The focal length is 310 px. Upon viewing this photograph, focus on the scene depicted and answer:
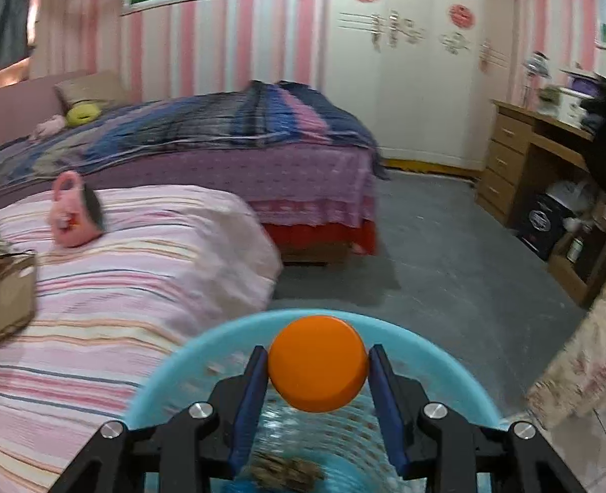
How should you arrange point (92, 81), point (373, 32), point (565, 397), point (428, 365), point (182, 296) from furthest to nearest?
point (92, 81) → point (373, 32) → point (565, 397) → point (182, 296) → point (428, 365)

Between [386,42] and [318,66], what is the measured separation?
2.593ft

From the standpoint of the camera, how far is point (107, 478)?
0.139 ft

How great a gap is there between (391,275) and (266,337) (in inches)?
38.47

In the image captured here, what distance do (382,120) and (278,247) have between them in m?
1.59

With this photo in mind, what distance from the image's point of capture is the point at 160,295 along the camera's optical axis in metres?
0.27

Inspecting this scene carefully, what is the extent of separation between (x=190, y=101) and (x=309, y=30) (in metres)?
1.39

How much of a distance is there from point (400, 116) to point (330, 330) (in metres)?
2.37

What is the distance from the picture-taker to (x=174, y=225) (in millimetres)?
374

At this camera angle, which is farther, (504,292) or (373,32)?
(373,32)

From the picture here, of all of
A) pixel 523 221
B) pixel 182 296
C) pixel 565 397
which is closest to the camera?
pixel 182 296

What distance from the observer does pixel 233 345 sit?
0.22 metres

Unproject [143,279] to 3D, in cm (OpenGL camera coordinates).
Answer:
(-16.0, -3.0, -27.9)

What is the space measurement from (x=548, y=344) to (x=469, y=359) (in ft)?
1.26

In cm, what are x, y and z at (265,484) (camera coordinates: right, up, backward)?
(-4.5, -26.0, -26.4)

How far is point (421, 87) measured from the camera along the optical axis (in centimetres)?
199.5

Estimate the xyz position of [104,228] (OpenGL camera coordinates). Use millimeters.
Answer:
(-277, 31, -366)

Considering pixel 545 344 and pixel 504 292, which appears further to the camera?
pixel 504 292

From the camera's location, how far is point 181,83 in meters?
2.42

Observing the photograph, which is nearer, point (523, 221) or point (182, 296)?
point (182, 296)

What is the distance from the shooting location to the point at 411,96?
203.8cm

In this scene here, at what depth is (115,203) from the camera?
0.43 metres

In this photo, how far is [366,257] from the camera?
4.073ft
